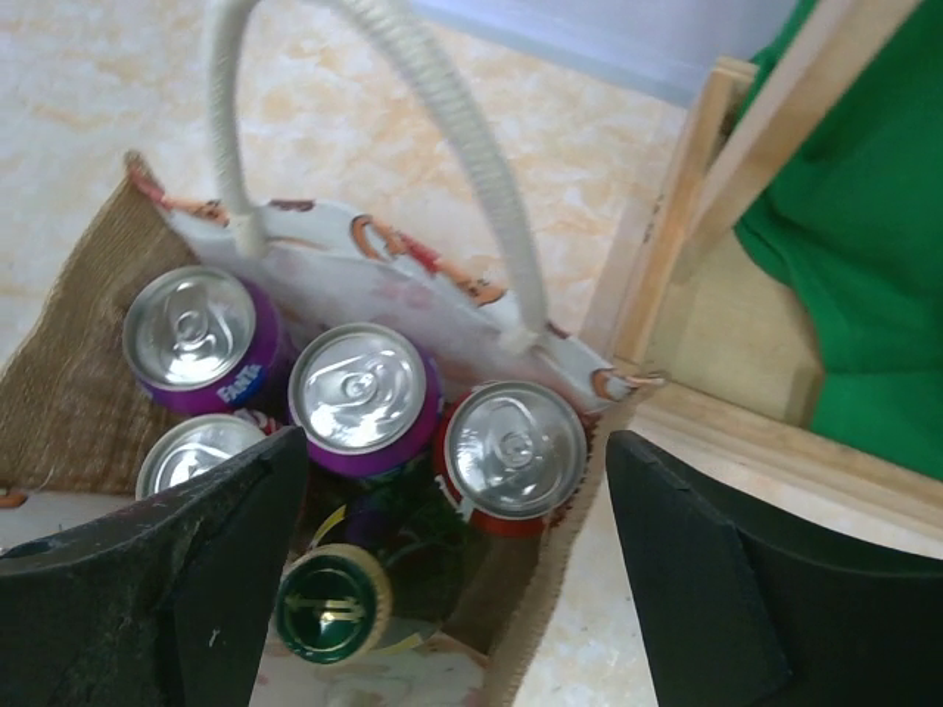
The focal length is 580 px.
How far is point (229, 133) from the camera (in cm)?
17.5
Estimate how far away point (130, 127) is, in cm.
39.9
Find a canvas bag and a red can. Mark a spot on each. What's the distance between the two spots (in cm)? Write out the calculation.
Canvas bag: at (80, 427), depth ≈ 22.6 cm
Red can: at (512, 441), depth ≈ 22.2 cm
Offset in the image plane ≈ 17.1 cm
Depth offset = 22.6 − 22.2 = 0.4 cm
Total distance = √(offset in the image plane² + depth offset²) = √(17.1² + 0.4²) = 17.1 cm
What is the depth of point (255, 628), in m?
0.114
